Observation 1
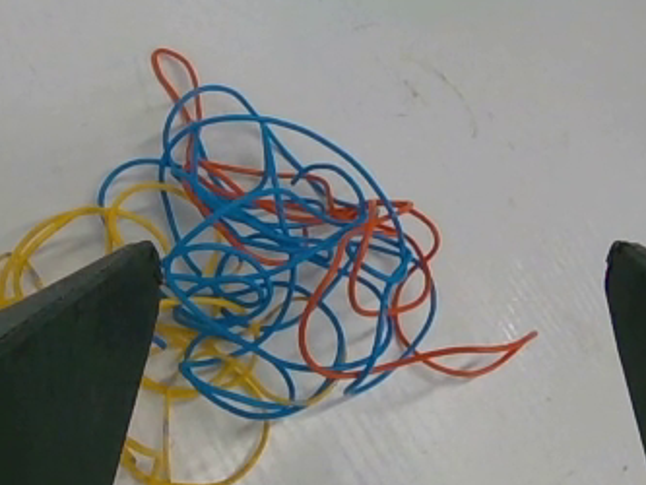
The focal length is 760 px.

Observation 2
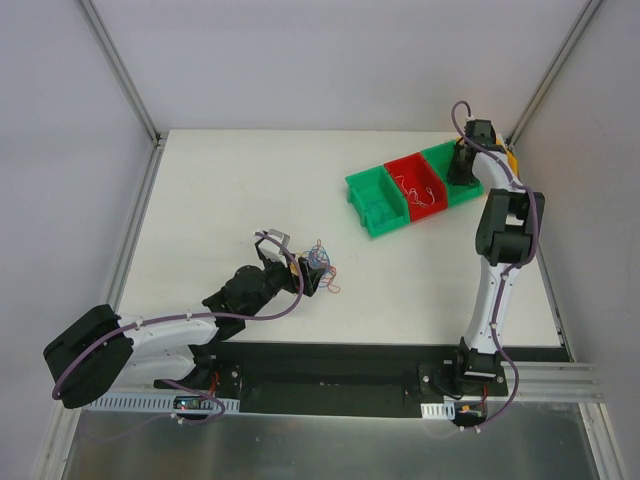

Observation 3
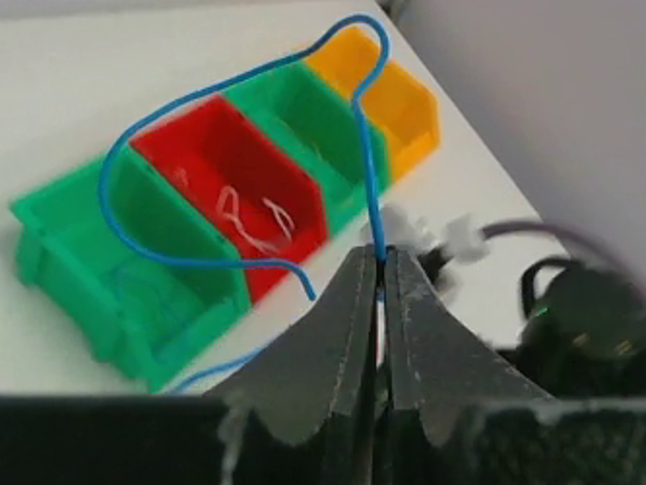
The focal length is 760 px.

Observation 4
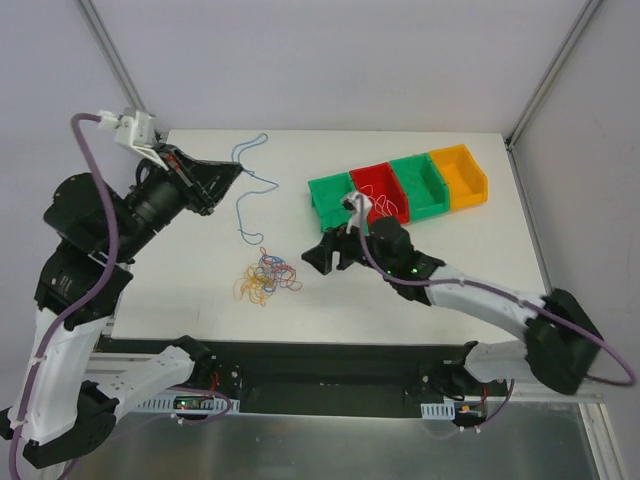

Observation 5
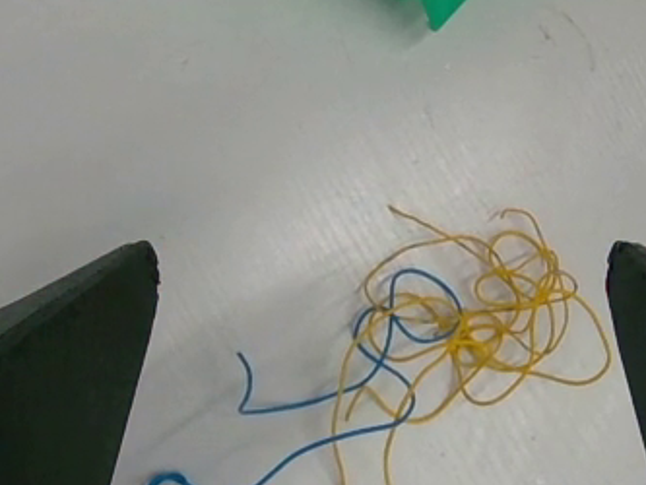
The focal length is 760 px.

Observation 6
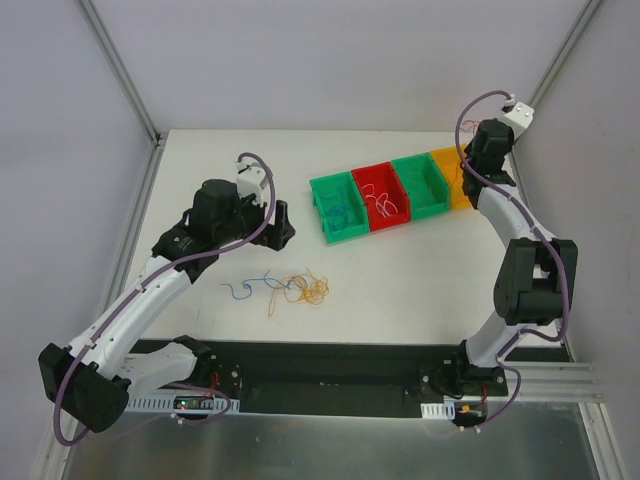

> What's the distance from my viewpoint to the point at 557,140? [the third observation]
0.984 m
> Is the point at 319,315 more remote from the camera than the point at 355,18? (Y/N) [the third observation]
N
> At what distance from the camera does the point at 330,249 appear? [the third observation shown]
0.807 m
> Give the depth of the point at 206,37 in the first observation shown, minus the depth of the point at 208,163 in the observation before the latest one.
-0.066 m
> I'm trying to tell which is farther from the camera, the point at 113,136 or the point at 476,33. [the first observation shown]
the point at 476,33
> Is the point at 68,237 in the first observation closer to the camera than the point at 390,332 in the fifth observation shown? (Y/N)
Y
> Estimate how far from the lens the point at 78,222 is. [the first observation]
0.253 m
